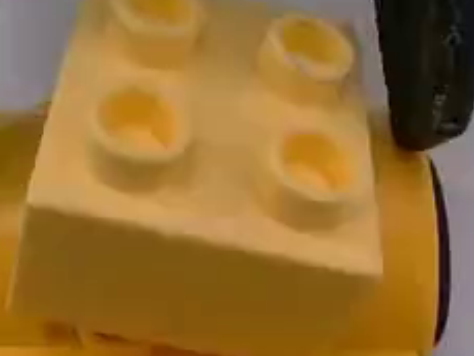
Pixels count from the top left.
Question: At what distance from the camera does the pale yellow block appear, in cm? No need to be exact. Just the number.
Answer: 8

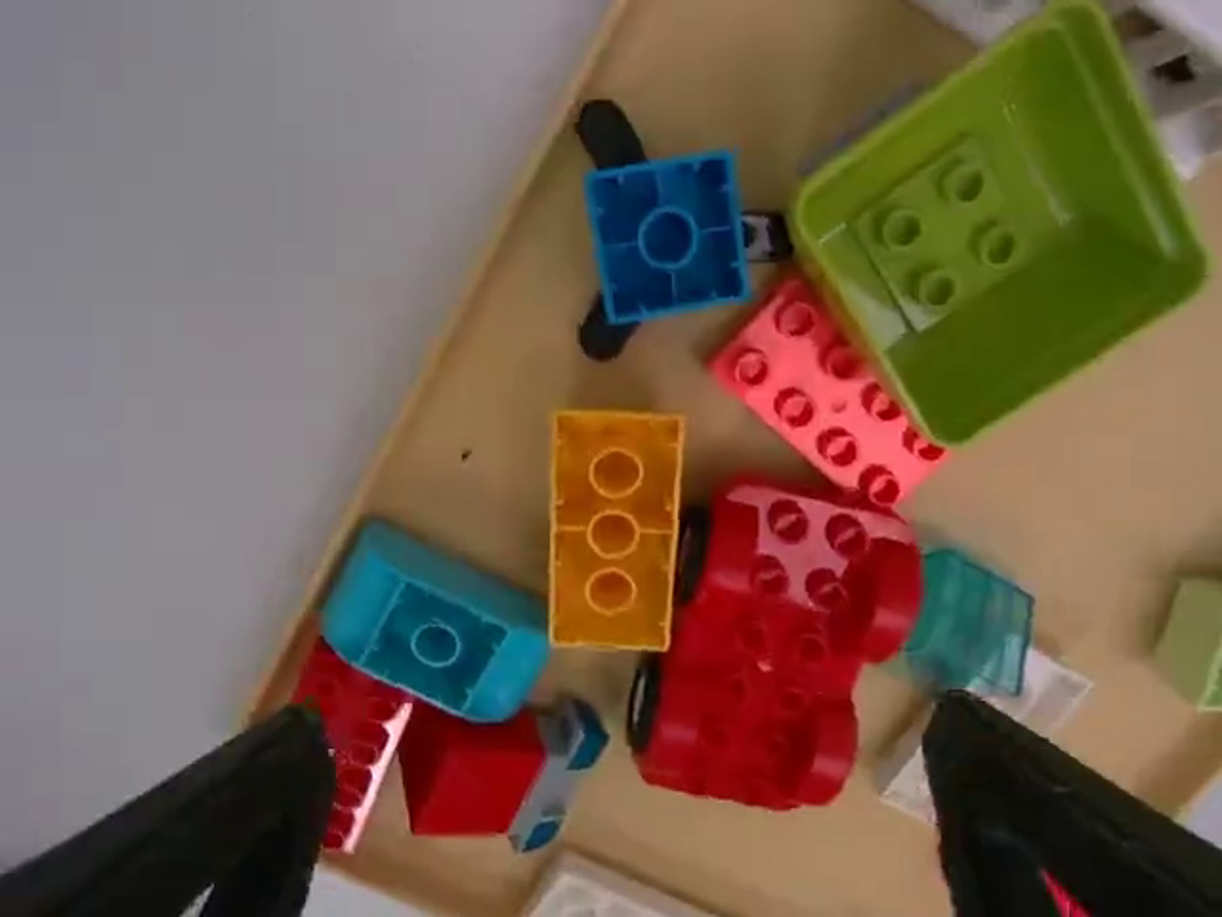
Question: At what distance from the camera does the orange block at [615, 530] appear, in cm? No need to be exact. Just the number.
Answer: 20

